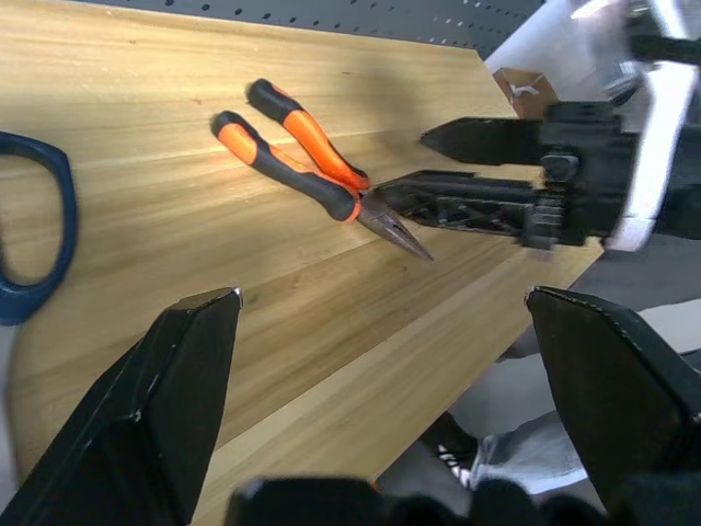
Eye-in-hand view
the pliers at column 317, row 144 → the spot at pixel column 428, row 82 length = 19.7 cm.
depth at the spot at pixel column 37, row 117 = 18.9 cm.
camera proximity the pliers at column 317, row 144 vs the spot at pixel column 267, row 311 = The spot at pixel column 267, row 311.
range to the spot at pixel column 107, row 140 = 20.3 cm.
distance from camera to the spot at pixel column 428, row 82 = 40.8 cm.
depth at the spot at pixel column 31, row 251 = 16.7 cm.
camera-to-spot at pixel column 688, row 227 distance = 16.9 cm.
